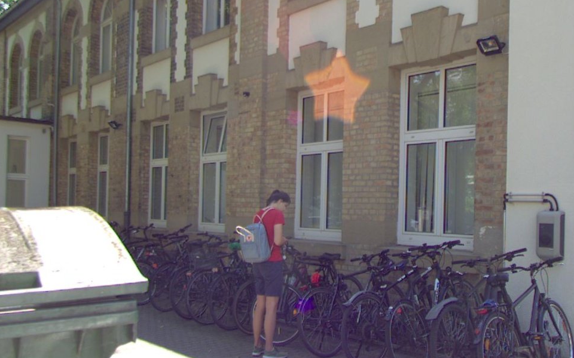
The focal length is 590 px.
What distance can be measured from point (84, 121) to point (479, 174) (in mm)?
11641

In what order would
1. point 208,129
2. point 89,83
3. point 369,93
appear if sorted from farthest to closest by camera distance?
point 89,83 → point 208,129 → point 369,93

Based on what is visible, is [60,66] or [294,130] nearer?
[294,130]

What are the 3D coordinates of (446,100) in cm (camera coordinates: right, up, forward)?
(213, 101, 793)

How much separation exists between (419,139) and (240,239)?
3016 mm

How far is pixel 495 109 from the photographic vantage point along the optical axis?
21.6 feet

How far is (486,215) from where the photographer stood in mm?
6655

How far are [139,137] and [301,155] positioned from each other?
512cm

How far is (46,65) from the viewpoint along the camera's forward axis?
17613 mm

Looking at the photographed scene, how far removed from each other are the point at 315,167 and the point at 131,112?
5500 millimetres

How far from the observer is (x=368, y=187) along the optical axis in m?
7.98

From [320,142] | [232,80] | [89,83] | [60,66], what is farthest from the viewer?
[60,66]

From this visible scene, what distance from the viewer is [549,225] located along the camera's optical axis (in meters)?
5.81

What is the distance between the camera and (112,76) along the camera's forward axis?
1435 centimetres

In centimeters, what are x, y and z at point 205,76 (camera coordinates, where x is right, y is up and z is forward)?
(-150, 182, 1102)

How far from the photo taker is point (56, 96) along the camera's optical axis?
1710 cm

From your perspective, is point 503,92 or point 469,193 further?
point 469,193

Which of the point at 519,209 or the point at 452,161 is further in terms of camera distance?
the point at 452,161

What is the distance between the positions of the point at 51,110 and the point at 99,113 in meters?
3.48

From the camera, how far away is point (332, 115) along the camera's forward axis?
9.61 m

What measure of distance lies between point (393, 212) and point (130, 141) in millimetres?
7566

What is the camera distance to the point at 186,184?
38.1 feet

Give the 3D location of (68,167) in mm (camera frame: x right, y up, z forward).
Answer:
(-6244, 321, 17074)
